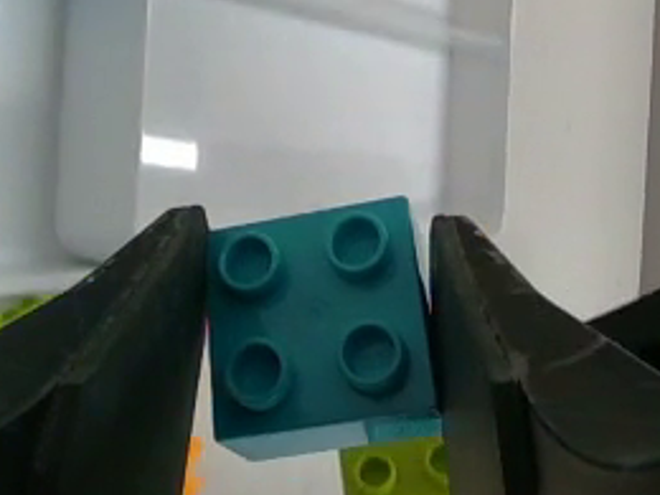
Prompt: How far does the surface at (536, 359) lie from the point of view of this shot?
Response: 90 mm.

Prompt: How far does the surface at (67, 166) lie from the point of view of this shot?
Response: 316 mm.

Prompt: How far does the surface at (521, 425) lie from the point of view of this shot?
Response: 75 mm.

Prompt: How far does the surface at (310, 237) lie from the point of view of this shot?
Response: 151 mm.

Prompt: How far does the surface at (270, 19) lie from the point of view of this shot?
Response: 398 mm.

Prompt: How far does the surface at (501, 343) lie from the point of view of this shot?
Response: 94 mm.

